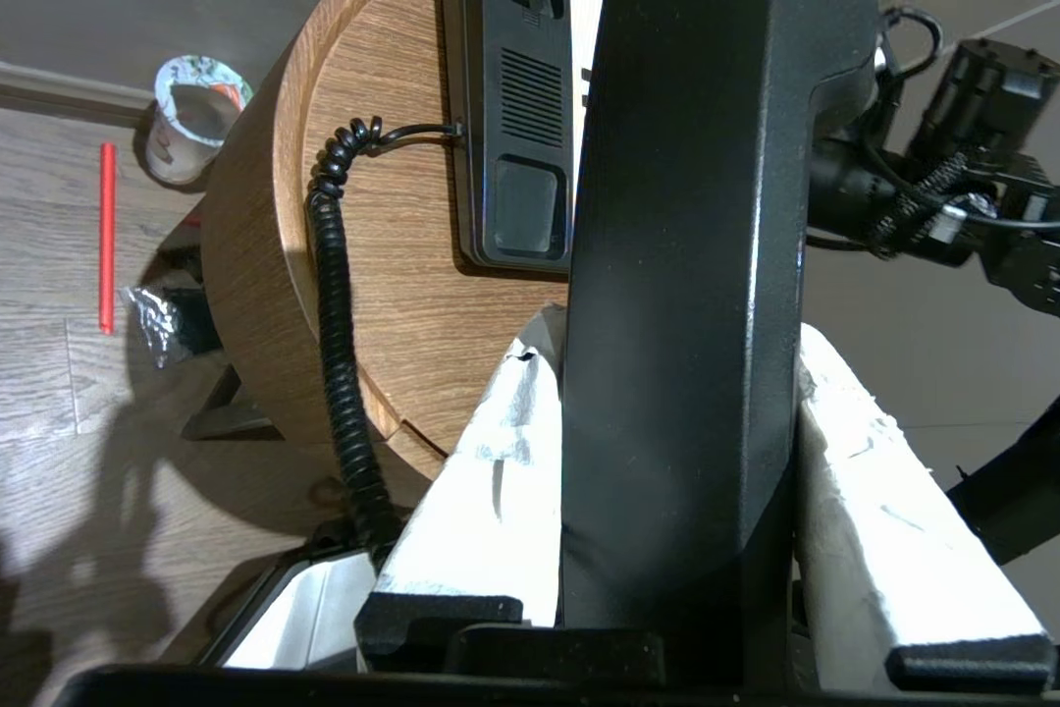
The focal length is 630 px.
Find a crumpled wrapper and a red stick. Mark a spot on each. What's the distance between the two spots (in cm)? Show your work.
Crumpled wrapper: pixel (151, 315), depth: about 75.8 cm
Red stick: pixel (107, 240), depth: about 74.4 cm
Gap in the image plane: about 9.9 cm
Depth gap = 75.8 - 74.4 = 1.4 cm
Straight-line distance = sqrt(gap in the image plane^2 + depth gap^2) = sqrt(9.9^2 + 1.4^2) = 10.0 cm
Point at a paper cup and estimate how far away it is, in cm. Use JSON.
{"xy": [190, 119], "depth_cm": 67.7}
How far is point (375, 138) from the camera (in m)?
0.34
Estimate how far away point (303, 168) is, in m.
0.32
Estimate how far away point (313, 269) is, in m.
0.32
